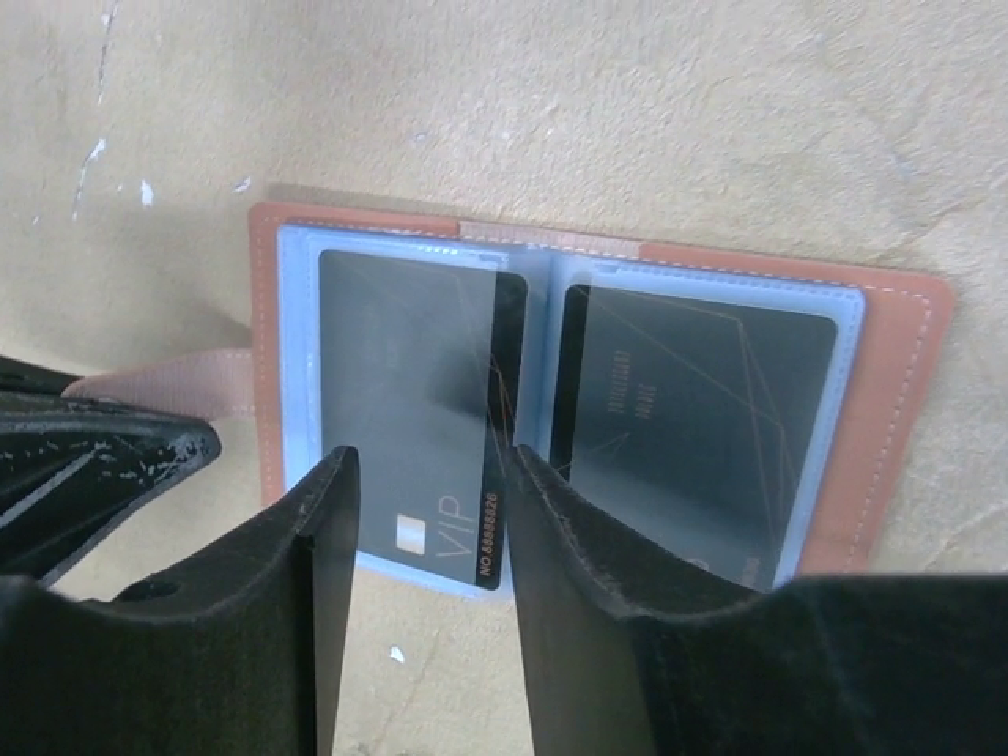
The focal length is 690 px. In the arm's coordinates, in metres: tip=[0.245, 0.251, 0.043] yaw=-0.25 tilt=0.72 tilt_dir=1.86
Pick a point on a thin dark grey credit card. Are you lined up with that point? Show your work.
Thin dark grey credit card: at (422, 322)
Going straight down, the gripper lands at: (466, 429)
Offset right in the picture ≈ -0.011 m
Offset up in the picture ≈ 0.026 m
Picture right, in the arm's axes = (cos(yaw), sin(yaw)) = (cos(-0.25), sin(-0.25)) = (0.969, -0.247)
Picture up, in the arm's axes = (-sin(yaw), cos(yaw)) = (0.247, 0.969)
Move = offset right * picture right + offset up * picture up = -0.011 * (0.969, -0.247) + 0.026 * (0.247, 0.969) = (-0.004, 0.028) m
Goal = tip + move = (0.245, 0.251) + (-0.004, 0.028) = (0.241, 0.279) m
Length of the move = sqrt((-0.004)^2 + 0.028^2) = 0.028 m
Lined up (within 0.02 m)? 0.028 >= 0.02, so no
